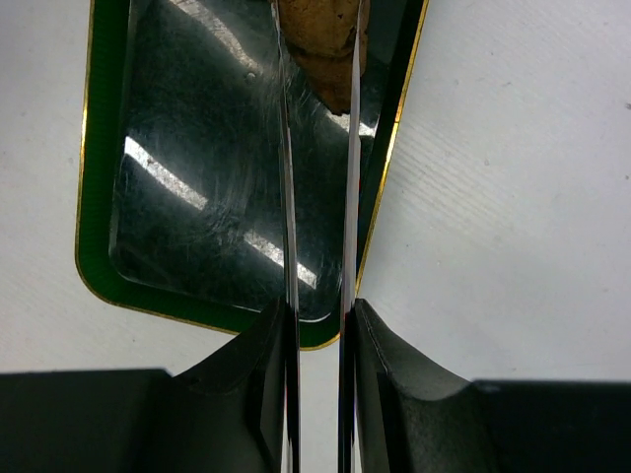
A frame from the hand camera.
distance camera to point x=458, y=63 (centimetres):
22.2
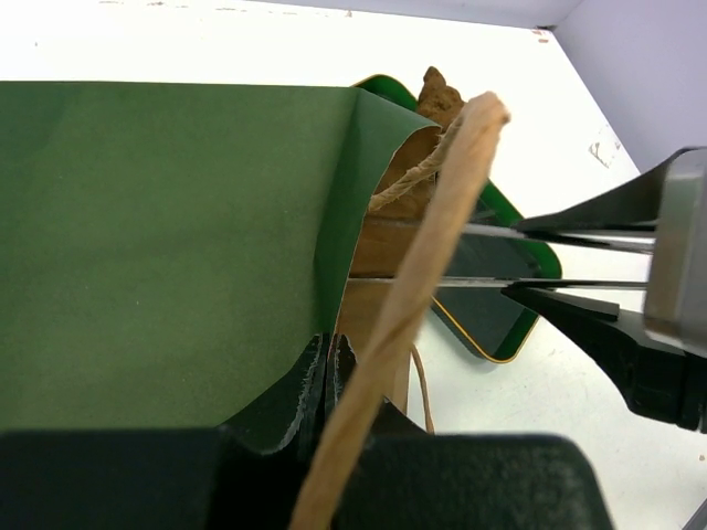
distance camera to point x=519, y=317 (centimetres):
45.7
